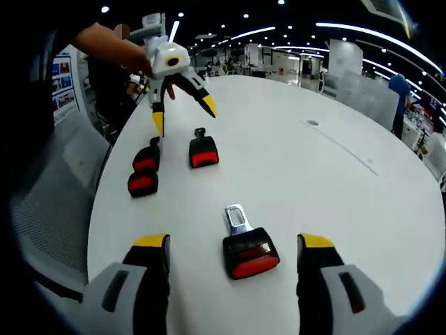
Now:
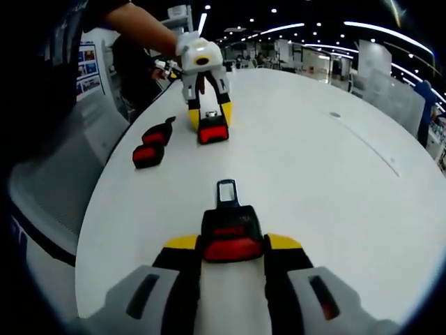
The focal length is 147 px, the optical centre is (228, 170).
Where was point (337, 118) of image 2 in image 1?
[316, 127]
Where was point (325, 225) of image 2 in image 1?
[318, 229]
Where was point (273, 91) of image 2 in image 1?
[250, 101]
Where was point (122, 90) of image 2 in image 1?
[96, 105]
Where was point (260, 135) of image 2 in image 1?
[248, 153]
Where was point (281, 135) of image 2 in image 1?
[267, 151]
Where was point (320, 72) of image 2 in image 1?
[290, 73]
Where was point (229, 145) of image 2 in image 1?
[220, 167]
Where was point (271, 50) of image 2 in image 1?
[241, 55]
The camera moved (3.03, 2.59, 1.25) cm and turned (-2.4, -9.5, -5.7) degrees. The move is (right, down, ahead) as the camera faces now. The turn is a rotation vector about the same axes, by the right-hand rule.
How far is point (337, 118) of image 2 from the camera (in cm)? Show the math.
Match in image 1: (316, 127)
Lens distortion: too large to triangulate
Depth by eye ≈ 31.5 cm
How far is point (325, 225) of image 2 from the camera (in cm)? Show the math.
Match in image 1: (318, 229)
Lens distortion: too large to triangulate
Depth by eye ≈ 12.6 cm
